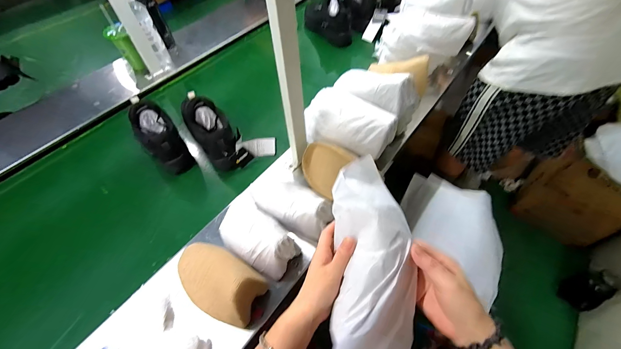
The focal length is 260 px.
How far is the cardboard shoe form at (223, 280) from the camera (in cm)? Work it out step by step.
Opposite edges: (179, 259), (252, 305)
True size: about 15.5 cm
Apparent size = sqrt((252 - 179)^2 + (305 - 259)^2) = 86 px
Distance from the camera = focal length * true size / apparent size = 260 * 15.5 / 86 = 46.9 cm
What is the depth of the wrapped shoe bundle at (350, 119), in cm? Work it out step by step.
Opposite edges: (304, 110), (395, 133)
True size: about 22.6 cm
Apparent size = sqrt((395 - 304)^2 + (133 - 110)^2) = 94 px
Distance from the camera = focal length * true size / apparent size = 260 * 22.6 / 94 = 62.5 cm
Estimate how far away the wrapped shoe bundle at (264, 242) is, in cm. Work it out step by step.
Opposite edges: (230, 204), (299, 255)
True size: about 16.7 cm
Apparent size = sqrt((299 - 230)^2 + (255 - 204)^2) = 86 px
Distance from the camera = focal length * true size / apparent size = 260 * 16.7 / 86 = 50.5 cm
